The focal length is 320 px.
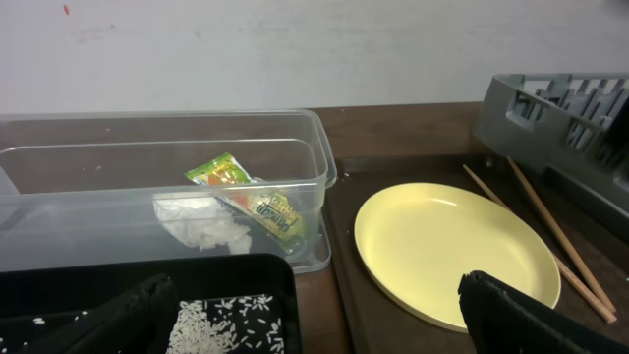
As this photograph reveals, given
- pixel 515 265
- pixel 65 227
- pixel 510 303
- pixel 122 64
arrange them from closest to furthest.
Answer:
1. pixel 510 303
2. pixel 65 227
3. pixel 515 265
4. pixel 122 64

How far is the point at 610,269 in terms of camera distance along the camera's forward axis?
1.002ft

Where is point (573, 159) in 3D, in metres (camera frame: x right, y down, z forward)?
(0.308, -0.021, 0.379)

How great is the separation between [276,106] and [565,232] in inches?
18.37

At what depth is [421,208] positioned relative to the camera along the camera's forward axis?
0.37 m

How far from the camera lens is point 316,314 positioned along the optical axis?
25.4cm

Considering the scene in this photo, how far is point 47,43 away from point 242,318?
50.4 centimetres

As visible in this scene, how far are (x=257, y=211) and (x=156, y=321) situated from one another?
16.3 cm

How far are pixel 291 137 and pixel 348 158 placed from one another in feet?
0.39

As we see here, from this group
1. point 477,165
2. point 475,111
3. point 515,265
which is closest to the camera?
point 515,265

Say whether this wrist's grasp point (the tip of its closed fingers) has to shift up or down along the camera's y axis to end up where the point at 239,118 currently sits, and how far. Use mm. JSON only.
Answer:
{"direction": "up", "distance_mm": 94}

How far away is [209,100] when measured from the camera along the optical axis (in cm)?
56.1

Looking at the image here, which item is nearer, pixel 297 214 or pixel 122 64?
pixel 297 214

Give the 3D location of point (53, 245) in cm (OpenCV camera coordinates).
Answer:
(-20.1, 5.2, 24.2)

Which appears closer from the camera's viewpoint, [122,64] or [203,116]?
[203,116]

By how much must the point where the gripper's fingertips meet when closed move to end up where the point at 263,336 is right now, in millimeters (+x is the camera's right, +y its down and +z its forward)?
(-38, 85, 141)

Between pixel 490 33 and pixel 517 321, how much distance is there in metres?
0.68

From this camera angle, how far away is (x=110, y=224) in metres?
0.24

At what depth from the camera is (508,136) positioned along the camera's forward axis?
18.63 inches

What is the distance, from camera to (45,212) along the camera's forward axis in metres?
0.22

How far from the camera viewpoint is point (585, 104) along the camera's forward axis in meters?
0.53

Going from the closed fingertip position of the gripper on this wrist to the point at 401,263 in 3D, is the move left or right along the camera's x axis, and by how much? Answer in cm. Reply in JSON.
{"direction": "right", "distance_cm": 8.1}

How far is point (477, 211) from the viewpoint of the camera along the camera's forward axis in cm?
35.8

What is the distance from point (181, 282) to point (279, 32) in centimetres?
42.5

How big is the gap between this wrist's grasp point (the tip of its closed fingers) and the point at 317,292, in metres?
0.19

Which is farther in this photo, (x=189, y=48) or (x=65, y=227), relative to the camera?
(x=189, y=48)

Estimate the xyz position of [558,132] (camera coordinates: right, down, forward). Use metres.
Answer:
(0.304, -0.057, 0.397)
